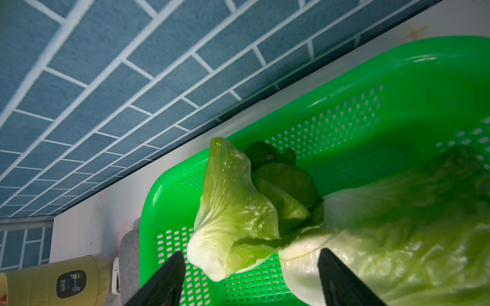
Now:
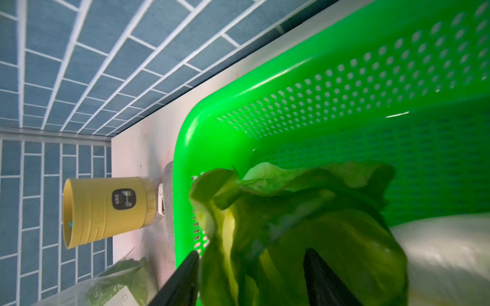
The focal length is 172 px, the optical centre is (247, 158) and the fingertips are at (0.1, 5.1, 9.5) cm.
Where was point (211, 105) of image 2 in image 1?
[174, 173]
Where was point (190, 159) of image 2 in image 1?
[156, 220]
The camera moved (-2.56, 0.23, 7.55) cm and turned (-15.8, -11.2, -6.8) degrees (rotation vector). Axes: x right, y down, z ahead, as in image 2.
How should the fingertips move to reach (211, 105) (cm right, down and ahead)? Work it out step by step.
In image 1: (174, 173)
Lens distortion: small, but non-square pixels can throw off triangulation
Depth ≈ 16.3 cm
Right of the camera ≈ -3.4 cm
Down from the camera ≈ -4.7 cm
Offset = (right, down, depth) - fingertips = (-3.4, -4.7, 16.3) - (0.1, 5.1, 9.5) = (-3.5, -9.8, 6.8) cm
Between the fingers? no
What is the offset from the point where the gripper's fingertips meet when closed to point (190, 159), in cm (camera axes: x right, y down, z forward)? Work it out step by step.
In image 1: (156, 220)
Lens distortion: small
Without the rotation = (156, 220) rotated by (15.8, 11.2, 6.8) degrees = (196, 160)
Parallax in x = 196 - 190 = 6 px, too small to triangulate
Depth ≈ 19.0 cm
Right of the camera = (x - centre x) × depth / focal length = (190 - 247) × 19.0 / 172 = -6.3 cm
Down from the camera = (y - centre y) × depth / focal length = (159 - 158) × 19.0 / 172 = 0.1 cm
Offset = (right, down, depth) - fingertips = (-6.3, 0.1, 19.0) - (0.1, 5.1, 9.5) = (-6.4, -5.0, 9.5) cm
Between the fingers? no
